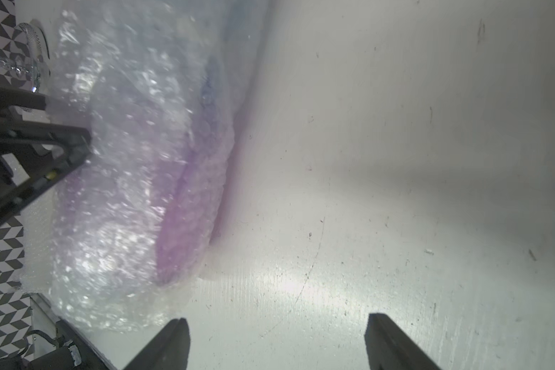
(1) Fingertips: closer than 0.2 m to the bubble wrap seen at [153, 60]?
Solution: Yes.
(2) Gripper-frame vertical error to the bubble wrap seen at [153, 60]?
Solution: Up 0.090 m.
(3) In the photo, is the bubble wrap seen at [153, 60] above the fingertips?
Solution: Yes.
